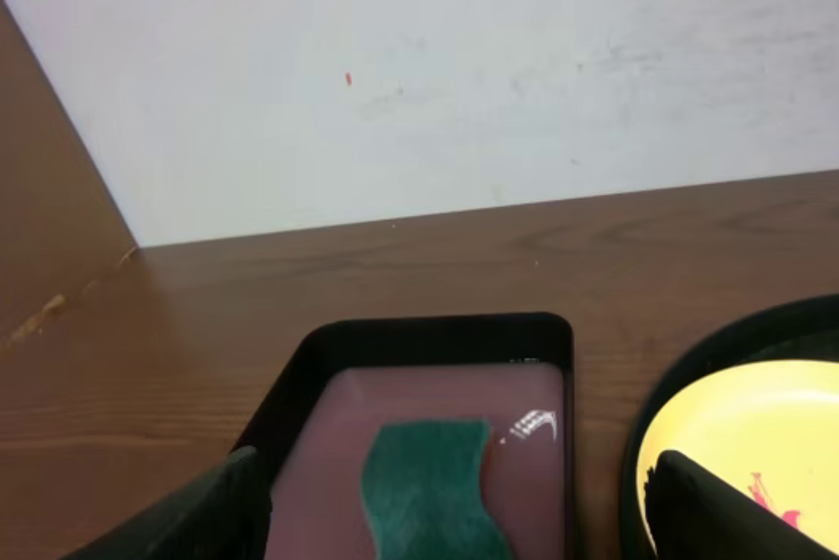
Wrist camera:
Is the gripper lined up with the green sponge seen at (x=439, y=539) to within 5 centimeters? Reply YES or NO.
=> NO
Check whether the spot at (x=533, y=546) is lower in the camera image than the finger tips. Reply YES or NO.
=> YES
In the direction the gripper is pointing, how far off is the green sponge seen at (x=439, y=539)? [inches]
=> 3.6 inches
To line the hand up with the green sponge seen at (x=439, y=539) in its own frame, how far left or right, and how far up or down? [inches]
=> left by 0.3 inches, down by 5.2 inches
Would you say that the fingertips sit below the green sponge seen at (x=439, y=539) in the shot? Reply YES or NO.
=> NO
